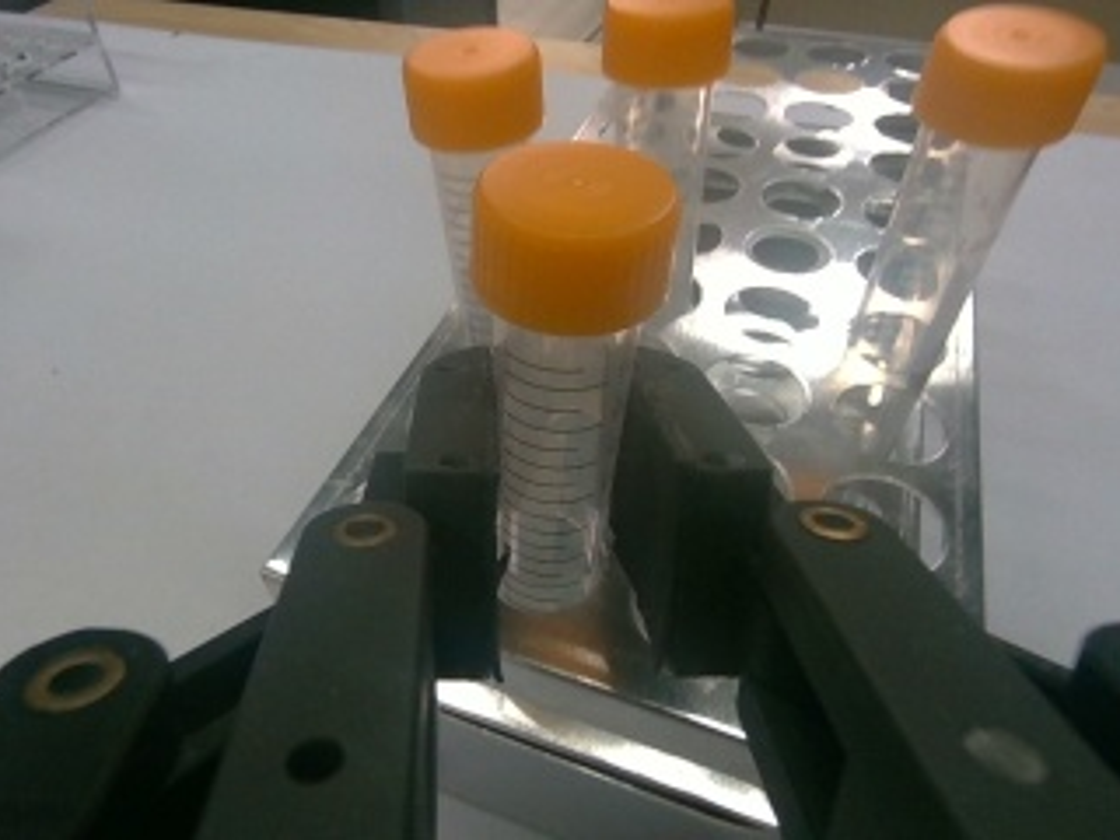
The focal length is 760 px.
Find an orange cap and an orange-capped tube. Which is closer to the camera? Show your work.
Orange cap: pixel (1013, 64), depth ≈ 9.7 cm
Orange-capped tube: pixel (575, 201), depth ≈ 6.7 cm
Compare the depths: 6.7 < 9.7
Closer to the camera: orange-capped tube
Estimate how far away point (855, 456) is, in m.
0.125
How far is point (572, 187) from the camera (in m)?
0.069
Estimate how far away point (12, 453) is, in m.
0.235
